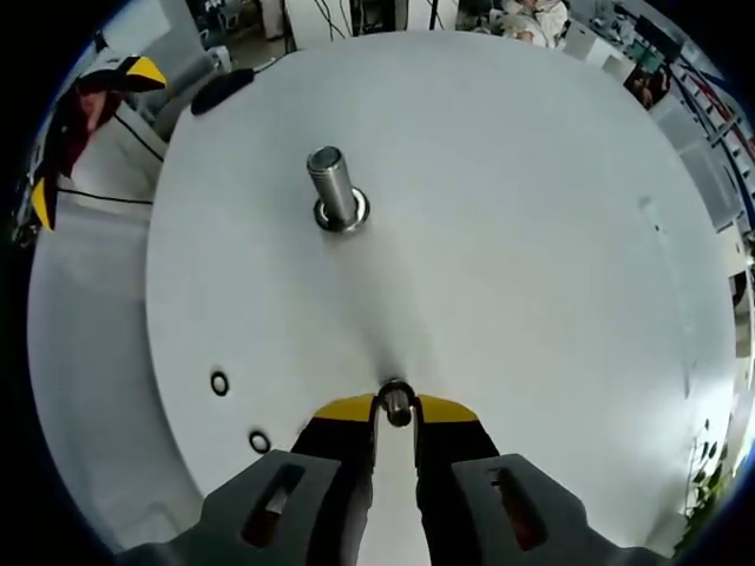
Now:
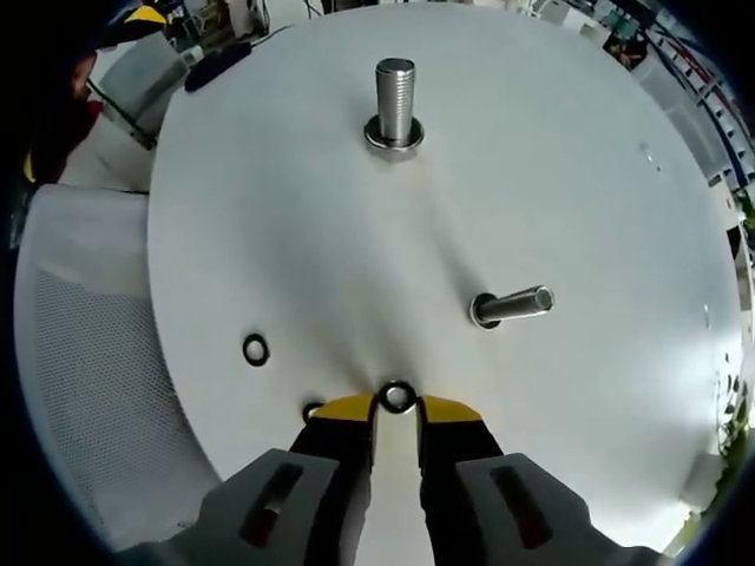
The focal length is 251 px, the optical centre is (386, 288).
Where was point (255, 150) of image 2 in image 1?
[233, 205]
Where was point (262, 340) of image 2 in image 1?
[224, 377]
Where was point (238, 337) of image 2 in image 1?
[209, 371]
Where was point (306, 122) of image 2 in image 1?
[278, 181]
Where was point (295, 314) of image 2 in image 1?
[249, 363]
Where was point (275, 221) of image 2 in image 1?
[241, 281]
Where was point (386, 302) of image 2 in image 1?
[316, 368]
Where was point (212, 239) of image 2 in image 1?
[194, 285]
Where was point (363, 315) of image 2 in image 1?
[298, 375]
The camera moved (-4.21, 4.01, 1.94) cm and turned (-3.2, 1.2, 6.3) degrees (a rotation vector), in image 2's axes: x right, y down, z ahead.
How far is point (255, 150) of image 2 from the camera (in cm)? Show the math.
Same point in image 1: (233, 205)
Lens distortion: too large to triangulate
Estimated depth ≈ 15.3 cm
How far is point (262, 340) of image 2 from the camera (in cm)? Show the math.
Same point in image 1: (224, 377)
Lens distortion: too large to triangulate
Estimated depth ≈ 12.9 cm
